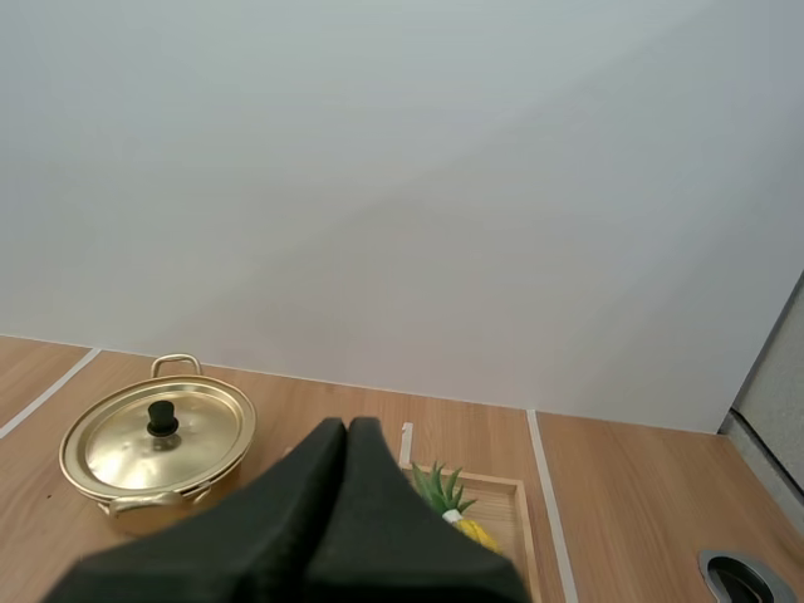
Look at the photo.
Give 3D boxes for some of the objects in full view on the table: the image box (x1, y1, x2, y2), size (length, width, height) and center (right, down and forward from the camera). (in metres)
gold pot with lid: [59, 354, 256, 535]; [0.162, 0.158, 0.098]; [-0.228, 0.146, 0.472] m

